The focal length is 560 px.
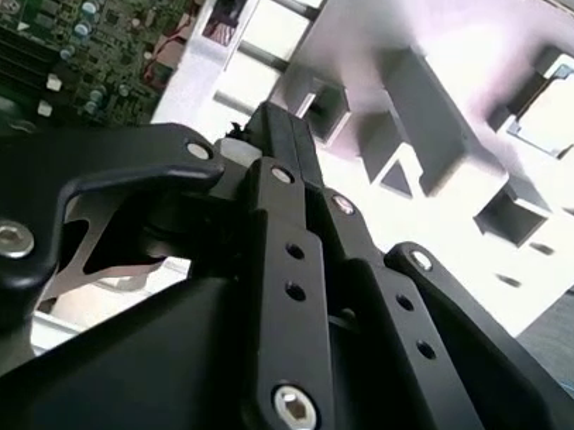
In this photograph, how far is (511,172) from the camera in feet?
1.385

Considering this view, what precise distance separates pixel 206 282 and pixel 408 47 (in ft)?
1.031

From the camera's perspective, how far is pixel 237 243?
0.104 metres

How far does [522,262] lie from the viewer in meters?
0.484

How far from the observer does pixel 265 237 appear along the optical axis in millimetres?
93

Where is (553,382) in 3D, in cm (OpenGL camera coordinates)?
(4.5, -2.8, -10.0)

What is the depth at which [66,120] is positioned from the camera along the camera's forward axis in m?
0.361

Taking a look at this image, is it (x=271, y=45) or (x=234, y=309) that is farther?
(x=271, y=45)

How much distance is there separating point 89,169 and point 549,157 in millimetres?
379

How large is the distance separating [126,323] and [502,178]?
8.72 inches

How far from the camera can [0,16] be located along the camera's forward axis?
12.66 inches

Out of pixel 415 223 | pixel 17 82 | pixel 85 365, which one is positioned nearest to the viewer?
pixel 85 365

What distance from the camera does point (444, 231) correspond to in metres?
0.462

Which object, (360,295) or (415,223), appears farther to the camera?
(415,223)

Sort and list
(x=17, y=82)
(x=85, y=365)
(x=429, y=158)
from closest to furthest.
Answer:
(x=85, y=365) < (x=429, y=158) < (x=17, y=82)

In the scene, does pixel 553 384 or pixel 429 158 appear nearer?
pixel 553 384

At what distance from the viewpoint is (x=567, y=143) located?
392mm

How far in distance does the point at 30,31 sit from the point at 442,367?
0.333 meters

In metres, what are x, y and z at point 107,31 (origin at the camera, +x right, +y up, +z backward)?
(-0.111, 0.114, -0.332)

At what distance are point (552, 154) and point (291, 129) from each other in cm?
30.7

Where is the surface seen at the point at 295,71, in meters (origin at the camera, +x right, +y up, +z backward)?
(0.005, 0.096, -0.370)

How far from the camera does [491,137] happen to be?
1.327ft
